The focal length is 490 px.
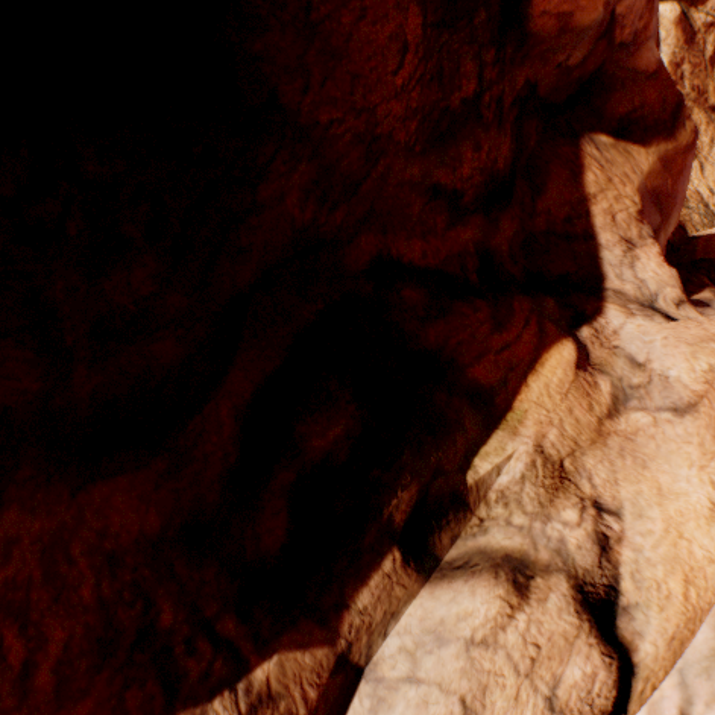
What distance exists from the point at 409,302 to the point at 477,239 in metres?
1.39

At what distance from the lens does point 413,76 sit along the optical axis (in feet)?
15.1

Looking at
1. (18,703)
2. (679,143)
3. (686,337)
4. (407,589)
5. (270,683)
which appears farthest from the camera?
(679,143)

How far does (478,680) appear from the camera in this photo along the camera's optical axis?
3086mm

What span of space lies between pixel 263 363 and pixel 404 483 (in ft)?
4.29

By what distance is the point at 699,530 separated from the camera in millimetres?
3735

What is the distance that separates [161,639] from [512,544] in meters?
2.40

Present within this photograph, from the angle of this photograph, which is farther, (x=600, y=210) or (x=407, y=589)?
(x=600, y=210)

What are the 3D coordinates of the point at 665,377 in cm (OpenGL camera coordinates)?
(294, -19, -445)

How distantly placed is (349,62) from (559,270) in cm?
305

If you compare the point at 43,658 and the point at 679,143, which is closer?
the point at 43,658

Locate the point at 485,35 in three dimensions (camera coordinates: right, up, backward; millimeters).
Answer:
(1312, 3255, -5004)

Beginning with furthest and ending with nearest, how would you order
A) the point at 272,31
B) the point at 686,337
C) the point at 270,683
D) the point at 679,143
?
1. the point at 679,143
2. the point at 686,337
3. the point at 272,31
4. the point at 270,683

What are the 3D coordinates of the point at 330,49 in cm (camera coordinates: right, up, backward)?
(-21, 252, -413)

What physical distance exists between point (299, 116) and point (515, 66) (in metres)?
2.77

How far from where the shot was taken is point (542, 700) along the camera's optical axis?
3.11 m

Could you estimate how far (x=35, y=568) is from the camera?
2619 mm

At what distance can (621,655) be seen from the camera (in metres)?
3.29

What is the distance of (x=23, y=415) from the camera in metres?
2.69

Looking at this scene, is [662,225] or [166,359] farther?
[662,225]

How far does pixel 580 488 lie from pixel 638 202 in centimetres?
379

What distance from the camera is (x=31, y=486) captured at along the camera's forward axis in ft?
8.60

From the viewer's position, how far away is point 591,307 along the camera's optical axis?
4.99 m
